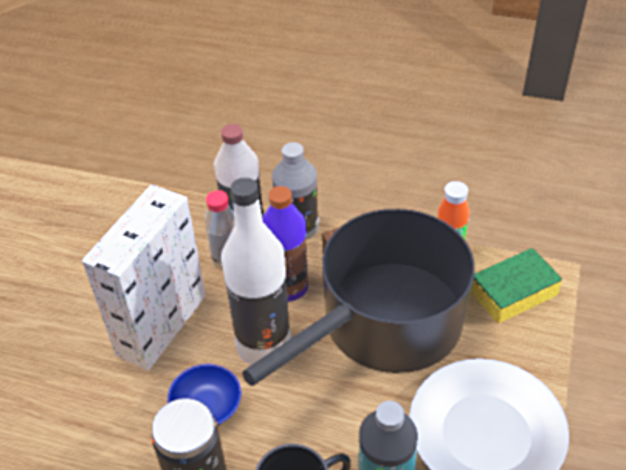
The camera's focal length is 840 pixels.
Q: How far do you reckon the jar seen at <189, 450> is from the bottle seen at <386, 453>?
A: 216 millimetres
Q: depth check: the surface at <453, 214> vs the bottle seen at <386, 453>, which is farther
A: the surface at <453, 214>
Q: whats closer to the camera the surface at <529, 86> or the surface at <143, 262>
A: the surface at <143, 262>
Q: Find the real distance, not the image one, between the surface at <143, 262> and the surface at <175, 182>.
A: 1380 millimetres
